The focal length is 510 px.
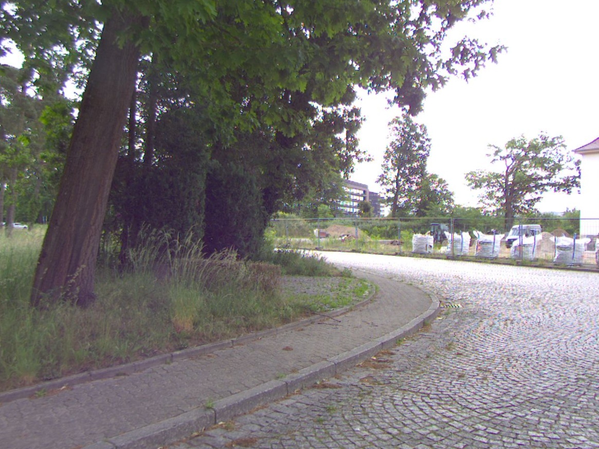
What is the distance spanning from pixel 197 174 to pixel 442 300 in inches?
244

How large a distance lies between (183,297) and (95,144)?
7.29 ft

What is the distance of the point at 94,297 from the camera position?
653 cm

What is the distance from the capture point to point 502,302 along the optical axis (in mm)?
10630

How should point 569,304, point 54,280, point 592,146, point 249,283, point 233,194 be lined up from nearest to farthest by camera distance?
point 54,280
point 249,283
point 569,304
point 233,194
point 592,146

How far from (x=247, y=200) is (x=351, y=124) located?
8.58 meters

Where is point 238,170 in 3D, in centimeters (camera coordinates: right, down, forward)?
(-178, -148, 1437)

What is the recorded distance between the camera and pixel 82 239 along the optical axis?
641 centimetres

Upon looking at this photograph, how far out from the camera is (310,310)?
8.18m

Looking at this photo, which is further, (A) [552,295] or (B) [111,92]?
(A) [552,295]

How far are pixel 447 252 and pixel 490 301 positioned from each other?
15.9 meters

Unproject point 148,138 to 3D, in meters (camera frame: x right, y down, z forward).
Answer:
(-3.65, -1.98, 12.01)

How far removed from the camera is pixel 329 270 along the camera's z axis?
599 inches

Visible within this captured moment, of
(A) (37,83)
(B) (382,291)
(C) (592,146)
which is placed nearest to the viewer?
(A) (37,83)

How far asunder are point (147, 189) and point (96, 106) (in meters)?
4.54

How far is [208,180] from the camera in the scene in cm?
1437

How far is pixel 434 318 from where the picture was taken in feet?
29.1

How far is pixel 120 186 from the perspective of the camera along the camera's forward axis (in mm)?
10705

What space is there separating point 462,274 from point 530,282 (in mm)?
2527

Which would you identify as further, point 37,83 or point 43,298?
point 37,83

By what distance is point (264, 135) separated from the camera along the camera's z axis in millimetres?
16227

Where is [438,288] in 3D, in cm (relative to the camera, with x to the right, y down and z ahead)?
(351, 157, 1313)

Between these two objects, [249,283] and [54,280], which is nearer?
[54,280]
